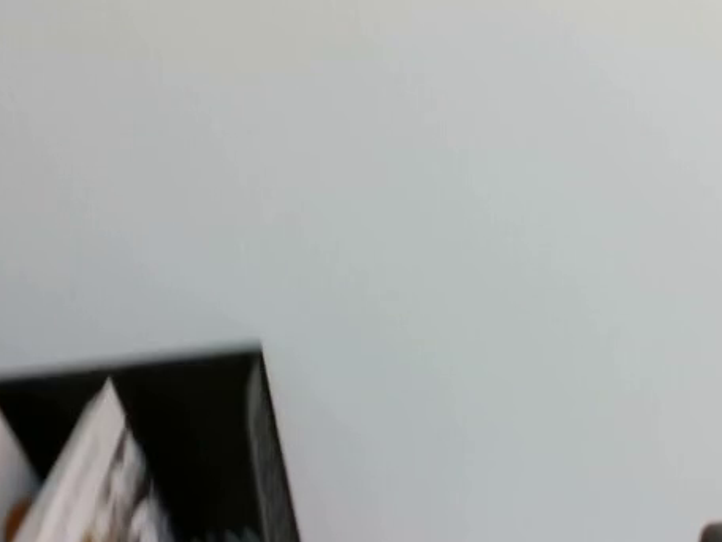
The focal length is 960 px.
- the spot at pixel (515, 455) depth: 58.3 cm.
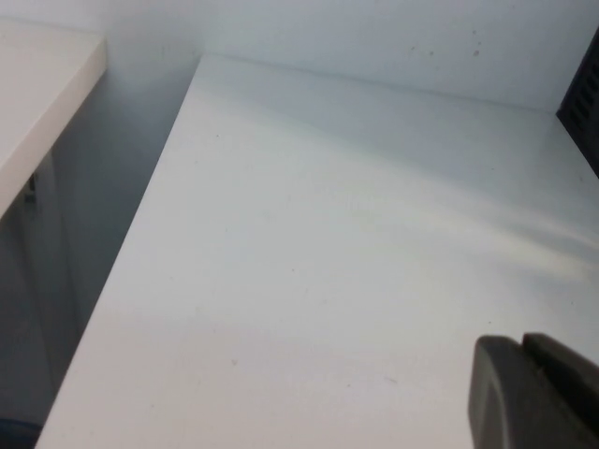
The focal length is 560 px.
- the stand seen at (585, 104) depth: 55.1 cm.
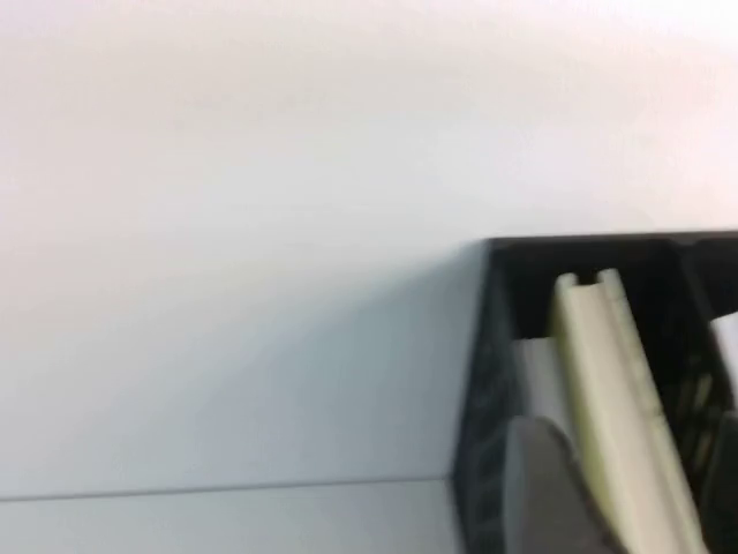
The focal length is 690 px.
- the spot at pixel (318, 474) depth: 56.2 cm.
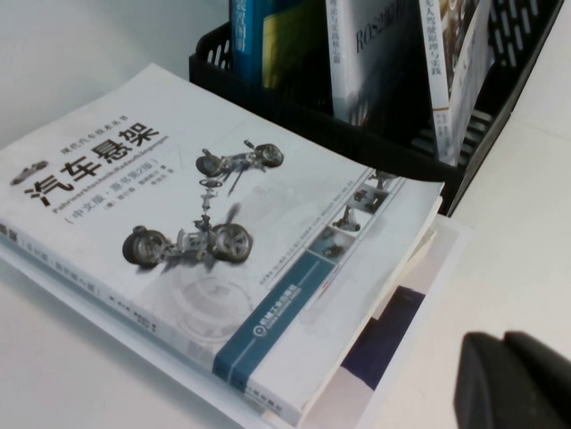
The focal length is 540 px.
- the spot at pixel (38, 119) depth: 53.6 cm.
